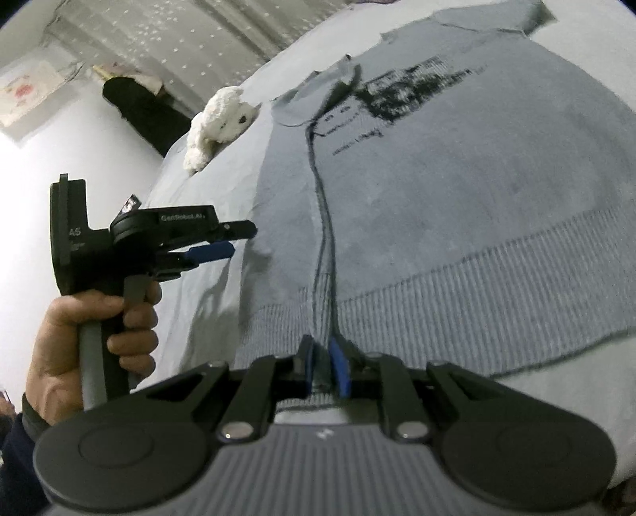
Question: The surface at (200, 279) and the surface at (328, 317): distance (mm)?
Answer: The actual distance between the surface at (200, 279) and the surface at (328, 317) is close to 232 mm.

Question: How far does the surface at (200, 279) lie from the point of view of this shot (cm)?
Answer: The surface at (200, 279) lies at roughly 34.9 cm from the camera.

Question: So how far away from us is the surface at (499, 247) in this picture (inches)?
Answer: The z-distance from the camera to the surface at (499, 247) is 5.3 in.

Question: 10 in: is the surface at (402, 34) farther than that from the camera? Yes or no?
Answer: yes

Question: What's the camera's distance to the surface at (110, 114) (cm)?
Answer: The surface at (110, 114) has a depth from the camera of 185.6 cm.

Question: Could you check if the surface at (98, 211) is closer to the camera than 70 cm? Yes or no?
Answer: no

